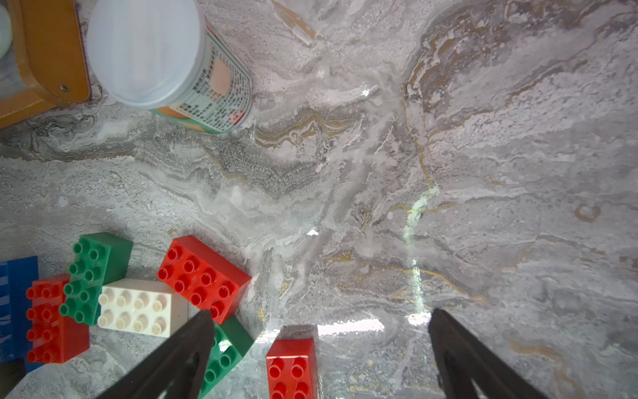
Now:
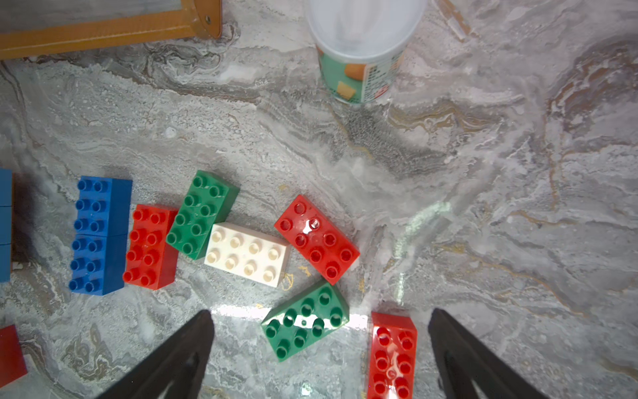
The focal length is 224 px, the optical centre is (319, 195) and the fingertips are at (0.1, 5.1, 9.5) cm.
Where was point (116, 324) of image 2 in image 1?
out of view
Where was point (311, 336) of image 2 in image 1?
[207, 382]
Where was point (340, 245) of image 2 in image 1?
[219, 282]
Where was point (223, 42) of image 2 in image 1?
[94, 102]
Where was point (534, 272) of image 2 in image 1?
[425, 265]
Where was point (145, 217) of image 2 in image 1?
[38, 294]
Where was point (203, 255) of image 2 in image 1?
[96, 320]
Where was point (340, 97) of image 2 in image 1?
[201, 131]
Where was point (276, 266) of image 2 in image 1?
[165, 316]
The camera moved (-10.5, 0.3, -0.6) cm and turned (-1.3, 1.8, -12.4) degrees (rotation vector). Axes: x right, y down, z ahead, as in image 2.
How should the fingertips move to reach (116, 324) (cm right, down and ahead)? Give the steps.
In image 1: out of view, so can't triangulate
Depth by eye: about 21.2 cm
Right of the camera: about -19.2 cm
Down from the camera: about 11.4 cm
From the fingertips = (right, down, depth) - fingertips = (-19.2, 11.4, 21.2) - (0.1, 5.1, 9.5) = (-19.3, 6.3, 11.7) cm
Between the fingers? no
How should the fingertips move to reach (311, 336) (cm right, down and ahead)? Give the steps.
In image 1: (207, 382)
Lens distortion: small
With the camera's turn undone = (207, 382) rotated by (1.3, -1.8, 12.4) degrees = (163, 348)
Disparity in x = 163 - 311 = -148 px
Pixels from centre = 163 - 319 = -156 px
Depth = (focal length * move right - pixels from centre * move ahead) / disparity = (224 * (-10.5) - (-156) * (-0.6)) / (-148) = (-2352 - 93.6) / (-148) = -2445.6 / (-148) = 16.5 cm
Right of the camera: about -0.6 cm
Down from the camera: about 9.7 cm
From the fingertips = (right, down, depth) - fingertips = (-0.6, 9.7, 16.5) - (0.1, 5.1, 9.5) = (-0.7, 4.6, 7.0) cm
Between the fingers? no
